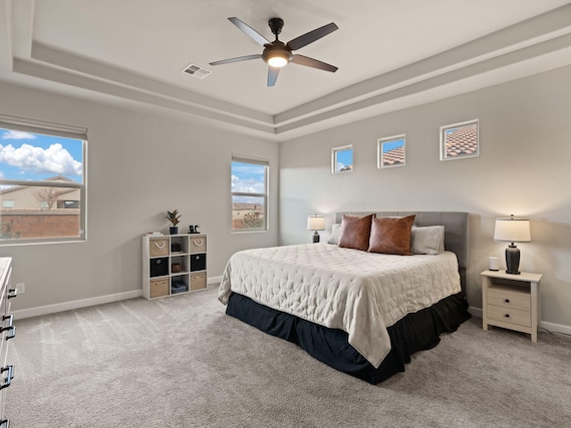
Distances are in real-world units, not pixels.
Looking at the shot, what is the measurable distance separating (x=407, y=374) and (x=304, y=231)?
11.9 feet

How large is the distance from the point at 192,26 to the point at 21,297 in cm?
352

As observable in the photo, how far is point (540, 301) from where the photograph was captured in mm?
3021

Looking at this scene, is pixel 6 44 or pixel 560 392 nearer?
pixel 560 392

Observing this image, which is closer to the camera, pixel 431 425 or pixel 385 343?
pixel 431 425

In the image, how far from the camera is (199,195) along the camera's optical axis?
16.7 ft

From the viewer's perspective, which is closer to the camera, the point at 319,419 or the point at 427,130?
the point at 319,419

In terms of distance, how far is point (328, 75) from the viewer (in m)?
3.80

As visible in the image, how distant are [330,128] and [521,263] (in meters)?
3.38

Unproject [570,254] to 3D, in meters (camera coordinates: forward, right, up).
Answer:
(2.84, 2.78, -0.39)

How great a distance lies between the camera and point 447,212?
12.1 ft

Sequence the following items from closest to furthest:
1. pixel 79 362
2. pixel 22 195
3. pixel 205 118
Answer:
pixel 79 362, pixel 22 195, pixel 205 118

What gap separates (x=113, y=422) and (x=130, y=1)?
9.99 ft

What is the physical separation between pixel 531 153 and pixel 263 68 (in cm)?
312

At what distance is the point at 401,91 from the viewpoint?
3.78 meters

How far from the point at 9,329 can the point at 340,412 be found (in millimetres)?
1832

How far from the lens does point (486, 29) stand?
9.18ft

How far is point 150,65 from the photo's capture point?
3.62m

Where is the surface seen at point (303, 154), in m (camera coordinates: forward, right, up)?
(5.69, 0.35, 1.11)

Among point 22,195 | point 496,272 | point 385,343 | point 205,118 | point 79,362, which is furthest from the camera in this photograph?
point 205,118

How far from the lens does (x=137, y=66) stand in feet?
12.0

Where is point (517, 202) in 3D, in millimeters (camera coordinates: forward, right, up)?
(3181, 2514, 121)

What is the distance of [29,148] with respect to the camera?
3749 millimetres
